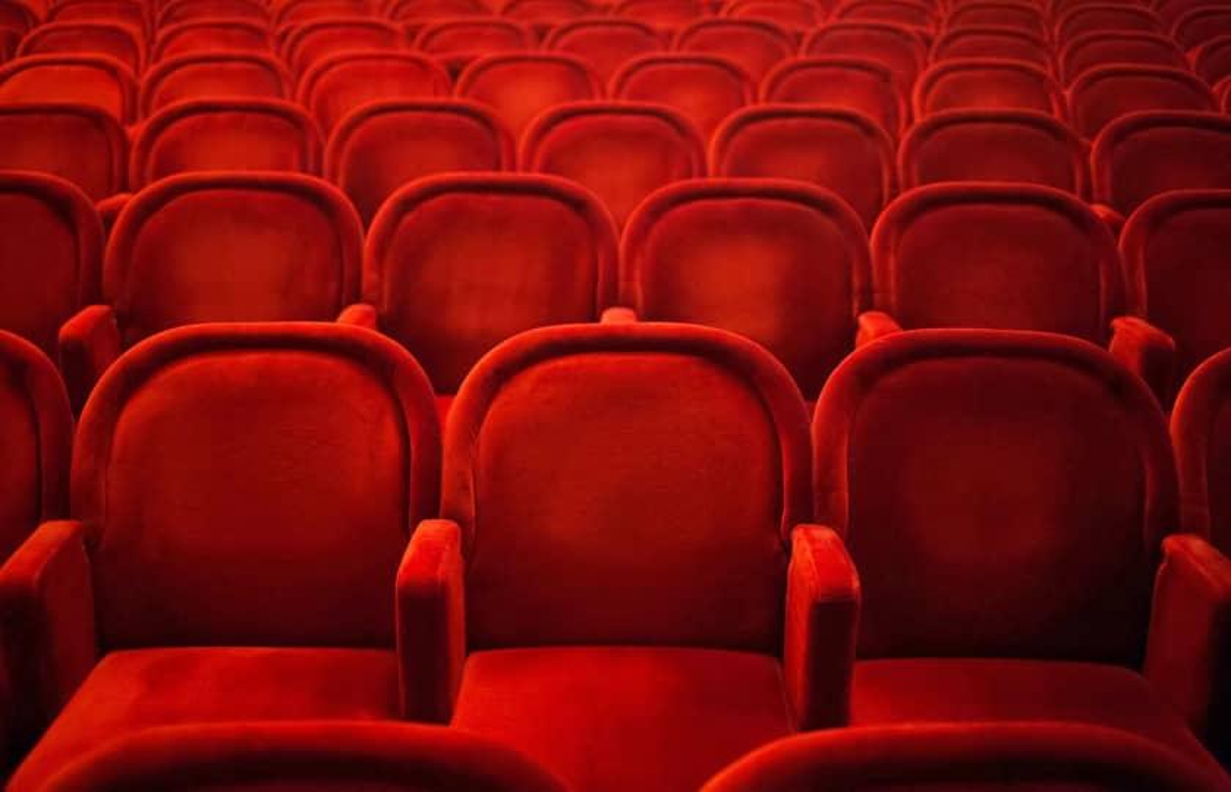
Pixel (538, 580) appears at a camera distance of 2.59 metres.
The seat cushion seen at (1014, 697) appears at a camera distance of 2.50 metres.
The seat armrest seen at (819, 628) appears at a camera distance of 2.38 metres.
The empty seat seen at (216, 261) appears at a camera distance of 3.42 metres.
